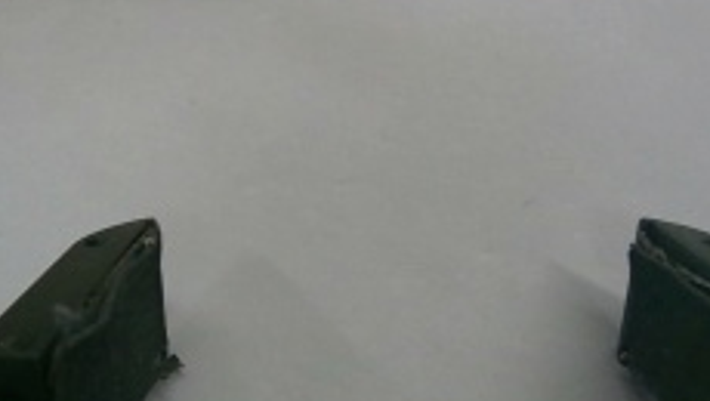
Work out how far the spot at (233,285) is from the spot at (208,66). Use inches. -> 1.9 in
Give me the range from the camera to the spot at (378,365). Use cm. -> 10.5 cm
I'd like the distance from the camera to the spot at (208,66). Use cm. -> 13.5 cm
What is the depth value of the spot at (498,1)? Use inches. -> 5.7 in
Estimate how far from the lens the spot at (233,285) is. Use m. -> 0.112 m
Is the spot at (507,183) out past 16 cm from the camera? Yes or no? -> no
